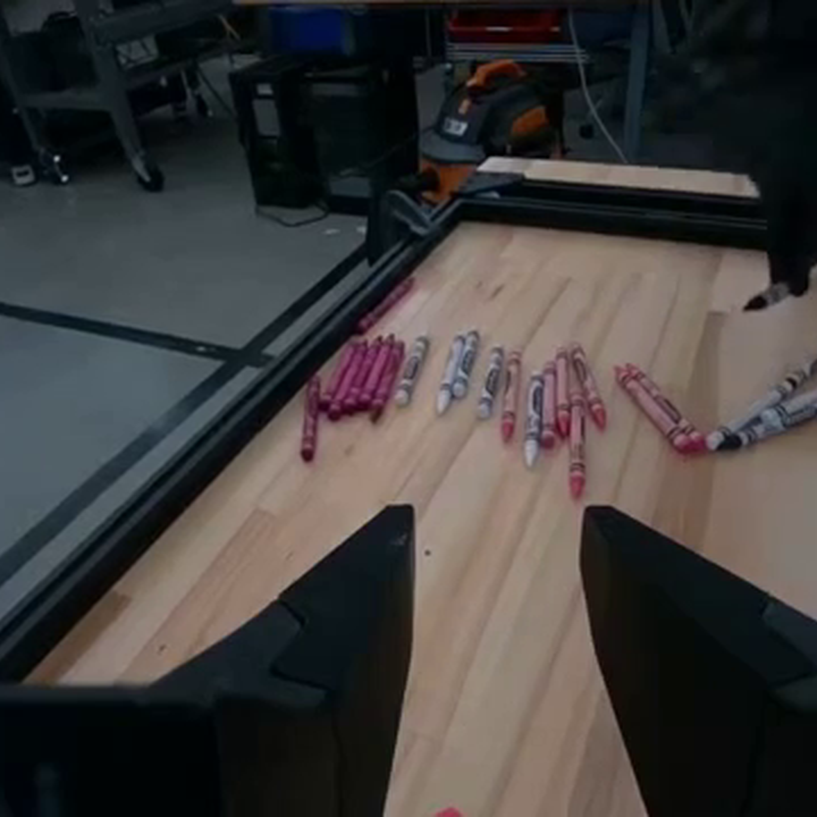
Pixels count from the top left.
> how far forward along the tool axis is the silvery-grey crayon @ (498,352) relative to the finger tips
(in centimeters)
40.8 centimeters
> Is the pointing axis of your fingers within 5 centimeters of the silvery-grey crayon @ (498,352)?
no
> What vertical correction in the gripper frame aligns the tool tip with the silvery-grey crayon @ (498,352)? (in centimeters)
8.1 centimeters down
